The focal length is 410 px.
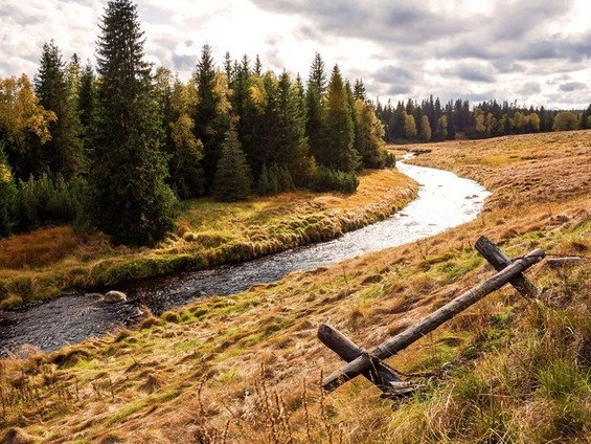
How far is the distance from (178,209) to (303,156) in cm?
2193

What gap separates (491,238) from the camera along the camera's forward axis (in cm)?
1537

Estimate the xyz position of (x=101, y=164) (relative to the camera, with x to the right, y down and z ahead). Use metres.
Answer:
(-14.52, -4.27, 30.14)

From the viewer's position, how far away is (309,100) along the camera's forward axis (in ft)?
199

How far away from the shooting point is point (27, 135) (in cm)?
4198

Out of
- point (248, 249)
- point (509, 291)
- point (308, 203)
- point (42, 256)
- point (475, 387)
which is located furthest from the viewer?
point (308, 203)

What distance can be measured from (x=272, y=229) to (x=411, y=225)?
1209 cm

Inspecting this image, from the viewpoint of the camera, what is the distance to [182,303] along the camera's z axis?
21.1 meters

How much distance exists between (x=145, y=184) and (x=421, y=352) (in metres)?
27.5

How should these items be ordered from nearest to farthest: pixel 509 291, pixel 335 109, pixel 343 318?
pixel 509 291 < pixel 343 318 < pixel 335 109

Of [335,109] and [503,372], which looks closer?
[503,372]

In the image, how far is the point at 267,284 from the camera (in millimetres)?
21639

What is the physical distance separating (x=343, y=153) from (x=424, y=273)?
1786 inches

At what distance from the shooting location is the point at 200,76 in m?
46.7

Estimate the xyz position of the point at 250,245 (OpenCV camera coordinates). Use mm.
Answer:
(-3399, 1770, 30743)

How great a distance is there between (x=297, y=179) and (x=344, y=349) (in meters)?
45.8

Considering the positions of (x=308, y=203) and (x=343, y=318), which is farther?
(x=308, y=203)

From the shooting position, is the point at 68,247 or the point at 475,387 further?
the point at 68,247

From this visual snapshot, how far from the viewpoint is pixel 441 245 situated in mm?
17230

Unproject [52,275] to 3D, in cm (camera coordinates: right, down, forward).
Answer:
(-1450, 322, 2385)

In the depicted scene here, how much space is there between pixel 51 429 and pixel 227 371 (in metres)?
4.45

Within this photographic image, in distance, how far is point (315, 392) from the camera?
6794 mm

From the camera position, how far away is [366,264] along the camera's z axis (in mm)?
19347
